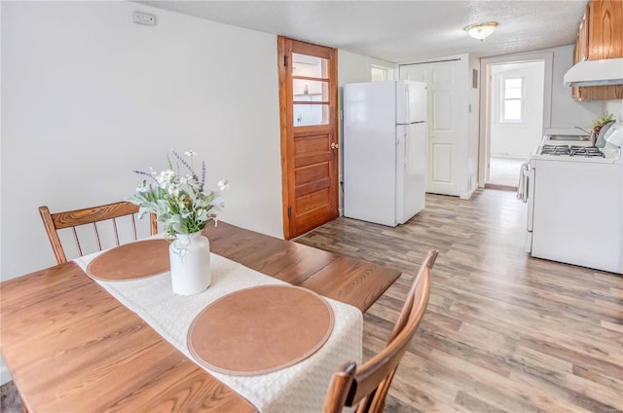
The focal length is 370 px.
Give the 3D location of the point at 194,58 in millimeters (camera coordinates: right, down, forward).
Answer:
(-879, -1106, 2760)

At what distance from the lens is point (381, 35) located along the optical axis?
12.0 feet

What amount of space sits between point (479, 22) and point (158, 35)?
8.80 feet

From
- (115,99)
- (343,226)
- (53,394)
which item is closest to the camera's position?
(53,394)

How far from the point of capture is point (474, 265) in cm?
320

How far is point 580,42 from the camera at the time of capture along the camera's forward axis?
10.5 feet

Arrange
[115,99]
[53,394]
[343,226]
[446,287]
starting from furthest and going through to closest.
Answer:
[343,226]
[446,287]
[115,99]
[53,394]

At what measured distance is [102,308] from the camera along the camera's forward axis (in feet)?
3.86

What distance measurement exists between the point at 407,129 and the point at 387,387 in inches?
146

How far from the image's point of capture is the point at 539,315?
2.41 meters

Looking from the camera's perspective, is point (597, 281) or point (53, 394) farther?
point (597, 281)

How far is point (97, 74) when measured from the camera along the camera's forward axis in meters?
2.23

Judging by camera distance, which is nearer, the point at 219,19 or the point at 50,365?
the point at 50,365

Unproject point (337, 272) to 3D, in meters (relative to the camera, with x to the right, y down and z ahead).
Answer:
(0.10, 0.25, 1.41)

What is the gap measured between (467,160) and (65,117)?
4.94 m

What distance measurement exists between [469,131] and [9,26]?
520 centimetres

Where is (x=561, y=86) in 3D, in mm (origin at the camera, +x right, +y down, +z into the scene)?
(3302, -1590, 4867)

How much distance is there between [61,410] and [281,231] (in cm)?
308

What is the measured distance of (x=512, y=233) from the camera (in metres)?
3.96

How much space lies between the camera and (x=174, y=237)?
49.9 inches

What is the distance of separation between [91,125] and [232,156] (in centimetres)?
115

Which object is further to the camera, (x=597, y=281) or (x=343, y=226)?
(x=343, y=226)

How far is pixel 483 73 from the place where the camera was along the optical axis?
18.5 feet
